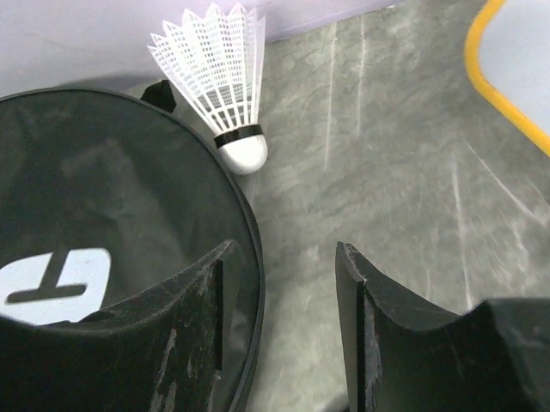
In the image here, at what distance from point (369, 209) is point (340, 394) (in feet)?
0.315

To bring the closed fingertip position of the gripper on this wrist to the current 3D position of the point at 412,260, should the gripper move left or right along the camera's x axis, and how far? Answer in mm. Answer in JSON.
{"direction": "right", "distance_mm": 66}

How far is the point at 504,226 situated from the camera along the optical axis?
0.596ft

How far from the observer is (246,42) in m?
0.189

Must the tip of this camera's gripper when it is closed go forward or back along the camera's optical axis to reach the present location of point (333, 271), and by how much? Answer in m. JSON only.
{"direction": "forward", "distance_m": 0.048}

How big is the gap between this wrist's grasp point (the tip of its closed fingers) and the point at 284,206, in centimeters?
6.3

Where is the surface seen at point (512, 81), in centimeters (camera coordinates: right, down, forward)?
(11.1, -5.8, 16.4)

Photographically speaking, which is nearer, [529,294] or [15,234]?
[529,294]

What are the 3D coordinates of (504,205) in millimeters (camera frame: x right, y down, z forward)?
(118, 0, 183)

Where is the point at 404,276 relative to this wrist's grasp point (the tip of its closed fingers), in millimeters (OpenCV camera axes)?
(62, 19, 39)

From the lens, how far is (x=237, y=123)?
7.72 inches

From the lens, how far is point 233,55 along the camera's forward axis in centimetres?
18.7

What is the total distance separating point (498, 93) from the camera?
0.170 metres

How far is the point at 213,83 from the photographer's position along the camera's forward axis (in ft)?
0.628

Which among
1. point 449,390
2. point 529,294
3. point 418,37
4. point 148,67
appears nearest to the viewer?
point 449,390

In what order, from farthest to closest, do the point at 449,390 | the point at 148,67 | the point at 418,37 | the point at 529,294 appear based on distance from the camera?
1. the point at 148,67
2. the point at 418,37
3. the point at 529,294
4. the point at 449,390

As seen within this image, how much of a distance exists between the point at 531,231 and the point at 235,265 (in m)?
0.148

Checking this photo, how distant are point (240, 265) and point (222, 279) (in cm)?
4.4

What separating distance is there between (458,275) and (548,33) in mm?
116

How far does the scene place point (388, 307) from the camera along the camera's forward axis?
0.079 meters

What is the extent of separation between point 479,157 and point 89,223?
0.686 feet

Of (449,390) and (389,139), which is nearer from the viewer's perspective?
(449,390)

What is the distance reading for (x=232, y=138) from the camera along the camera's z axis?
7.65 inches

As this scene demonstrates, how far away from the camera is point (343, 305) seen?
0.374ft

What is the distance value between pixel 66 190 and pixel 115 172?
0.030 metres

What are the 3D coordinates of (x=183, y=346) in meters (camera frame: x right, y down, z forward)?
(-0.019, 0.030, 0.081)

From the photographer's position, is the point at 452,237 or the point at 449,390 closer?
the point at 449,390
